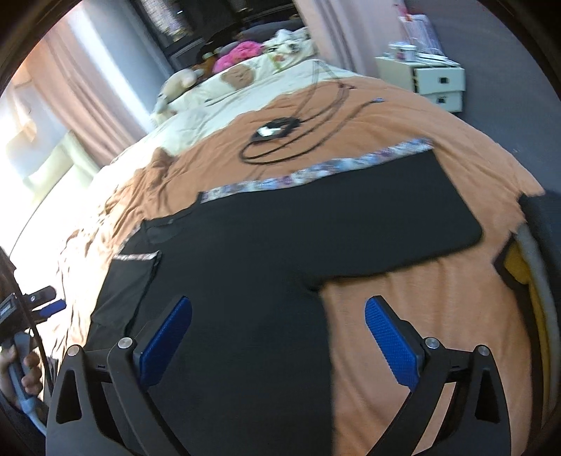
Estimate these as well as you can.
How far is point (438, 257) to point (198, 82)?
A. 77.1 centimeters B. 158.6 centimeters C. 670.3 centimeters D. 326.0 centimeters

B

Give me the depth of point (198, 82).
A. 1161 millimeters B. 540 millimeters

A

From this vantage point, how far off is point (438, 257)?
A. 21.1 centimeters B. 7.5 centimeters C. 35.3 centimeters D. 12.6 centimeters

A

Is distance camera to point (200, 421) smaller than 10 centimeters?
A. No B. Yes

A

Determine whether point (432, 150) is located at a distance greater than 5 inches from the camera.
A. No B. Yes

B

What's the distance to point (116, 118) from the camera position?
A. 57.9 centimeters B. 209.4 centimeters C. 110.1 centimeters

C

